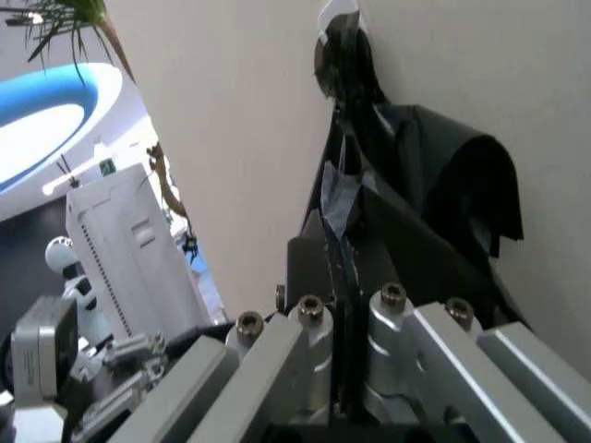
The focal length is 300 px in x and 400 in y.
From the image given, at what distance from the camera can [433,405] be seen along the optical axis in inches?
2.94

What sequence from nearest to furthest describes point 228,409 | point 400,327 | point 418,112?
1. point 228,409
2. point 400,327
3. point 418,112

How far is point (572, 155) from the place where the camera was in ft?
0.722

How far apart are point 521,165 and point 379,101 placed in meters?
0.123

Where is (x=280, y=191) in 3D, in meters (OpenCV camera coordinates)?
(-0.020, -0.041, 0.473)

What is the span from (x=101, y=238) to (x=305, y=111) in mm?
1101

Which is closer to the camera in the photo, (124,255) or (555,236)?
(555,236)

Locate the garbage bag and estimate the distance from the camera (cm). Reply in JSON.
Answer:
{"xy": [346, 208], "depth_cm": 12.3}

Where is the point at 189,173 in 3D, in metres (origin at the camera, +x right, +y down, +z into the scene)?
(-0.227, -0.088, 0.661)

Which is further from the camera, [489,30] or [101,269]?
[101,269]

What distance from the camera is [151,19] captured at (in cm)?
57.7

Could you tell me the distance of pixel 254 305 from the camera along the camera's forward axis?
661 millimetres

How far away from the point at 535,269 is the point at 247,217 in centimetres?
42.7

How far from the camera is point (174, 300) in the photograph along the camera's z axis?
4.267 ft

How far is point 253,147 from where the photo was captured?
0.484 metres

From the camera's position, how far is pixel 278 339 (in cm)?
7.7

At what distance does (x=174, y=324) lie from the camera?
1.290 m
